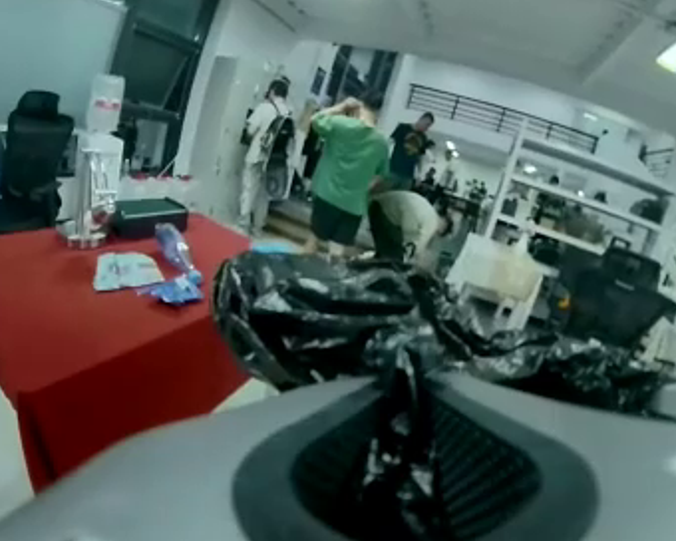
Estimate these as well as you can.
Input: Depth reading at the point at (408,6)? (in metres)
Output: 2.11
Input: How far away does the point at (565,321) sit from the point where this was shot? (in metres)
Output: 1.40
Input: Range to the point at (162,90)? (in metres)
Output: 2.85
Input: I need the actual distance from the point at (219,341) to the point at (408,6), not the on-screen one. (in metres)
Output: 3.11
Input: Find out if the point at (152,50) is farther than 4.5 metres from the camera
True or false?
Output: false
